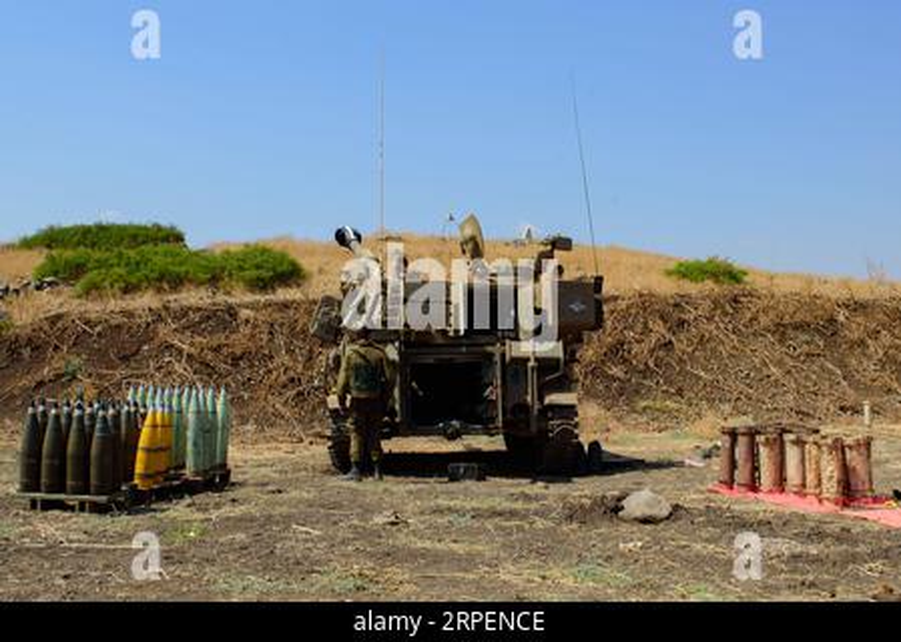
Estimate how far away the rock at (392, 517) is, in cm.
1032.0
